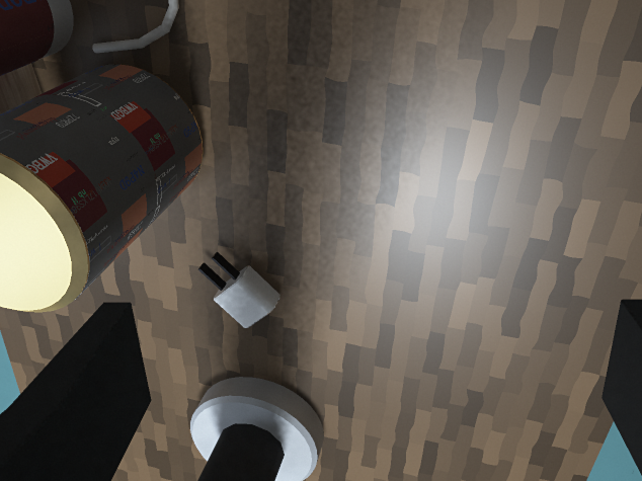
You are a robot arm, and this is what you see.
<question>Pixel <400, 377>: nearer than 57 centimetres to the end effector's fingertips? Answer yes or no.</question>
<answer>yes</answer>
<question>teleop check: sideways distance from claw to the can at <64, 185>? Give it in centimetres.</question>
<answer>Roughly 11.3 centimetres left.</answer>
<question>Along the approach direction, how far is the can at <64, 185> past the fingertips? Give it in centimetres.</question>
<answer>The can at <64, 185>: 11.6 centimetres.</answer>
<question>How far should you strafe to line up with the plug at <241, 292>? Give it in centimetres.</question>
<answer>Estimate: 7.5 centimetres left.</answer>
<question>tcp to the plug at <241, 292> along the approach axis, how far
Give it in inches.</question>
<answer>It's 8.0 inches.</answer>
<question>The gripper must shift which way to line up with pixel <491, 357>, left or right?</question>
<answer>Should be right.</answer>
